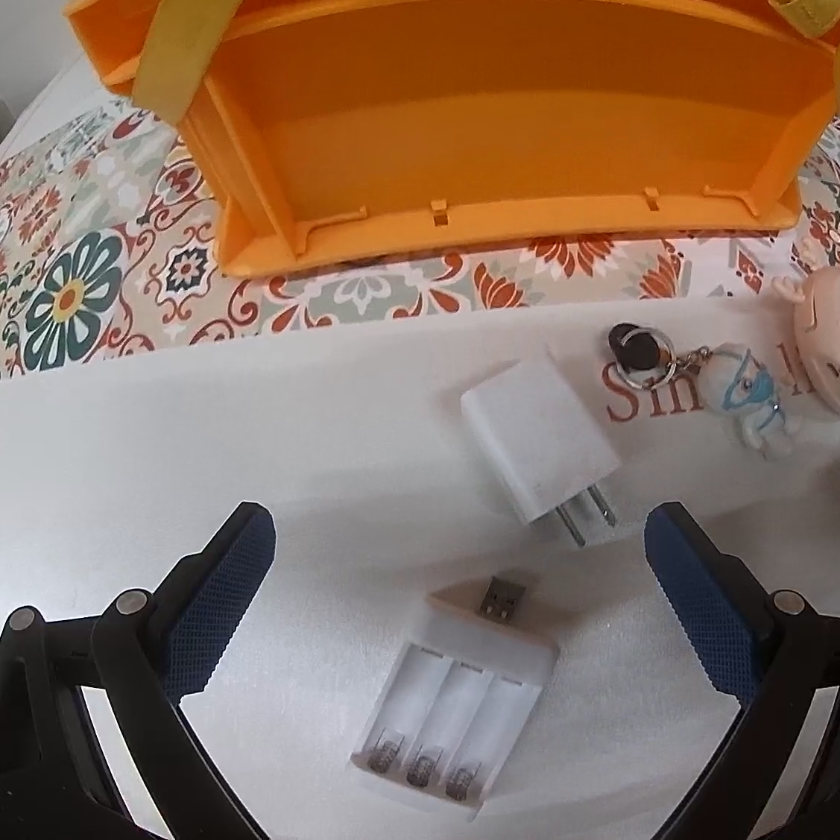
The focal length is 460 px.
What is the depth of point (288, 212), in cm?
16.1
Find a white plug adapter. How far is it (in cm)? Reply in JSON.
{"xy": [540, 453], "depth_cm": 13.7}
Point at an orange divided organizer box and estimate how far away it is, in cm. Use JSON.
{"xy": [501, 117], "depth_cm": 13.9}
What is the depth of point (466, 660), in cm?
12.0
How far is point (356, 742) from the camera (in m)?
0.115
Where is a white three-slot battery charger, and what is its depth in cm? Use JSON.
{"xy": [457, 691], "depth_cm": 12.3}
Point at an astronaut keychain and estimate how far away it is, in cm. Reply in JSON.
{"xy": [755, 399], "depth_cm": 14.2}
